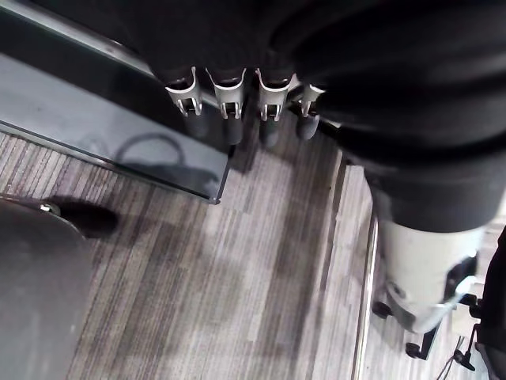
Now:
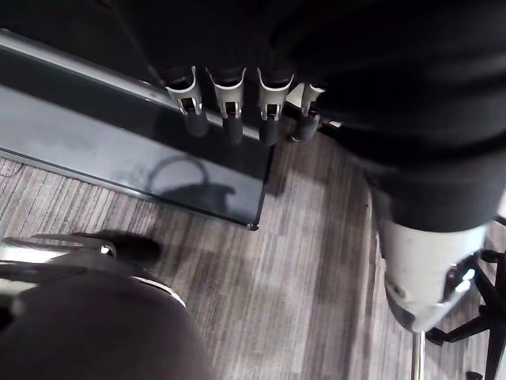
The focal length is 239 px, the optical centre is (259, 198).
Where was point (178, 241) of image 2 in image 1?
[137, 213]
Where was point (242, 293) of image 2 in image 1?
[203, 266]
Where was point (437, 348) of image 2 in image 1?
[382, 321]
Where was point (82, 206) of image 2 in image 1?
[29, 168]
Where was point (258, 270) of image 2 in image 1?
[220, 244]
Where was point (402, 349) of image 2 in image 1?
[350, 321]
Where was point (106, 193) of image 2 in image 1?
[56, 156]
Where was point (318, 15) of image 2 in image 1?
on the gripper
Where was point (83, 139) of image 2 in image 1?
[27, 93]
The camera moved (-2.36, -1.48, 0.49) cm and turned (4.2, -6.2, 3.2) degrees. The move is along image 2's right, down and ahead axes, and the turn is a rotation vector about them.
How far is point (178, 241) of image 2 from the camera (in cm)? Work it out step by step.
Same point in image 1: (137, 213)
Lens distortion: small
Without the rotation = (137, 213) rotated by (-4.2, 6.2, -3.2) degrees = (169, 235)
Shift in x = 169 - 178 = -9 px, too small to triangulate
Depth by eye: about 58.5 cm
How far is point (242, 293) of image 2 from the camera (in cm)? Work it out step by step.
Same point in image 1: (203, 266)
Lens distortion: small
Without the rotation = (203, 266) rotated by (-4.2, 6.2, -3.2) degrees = (233, 286)
Shift in x = 233 - 242 = -9 px, too small to triangulate
Depth by eye: about 62.4 cm
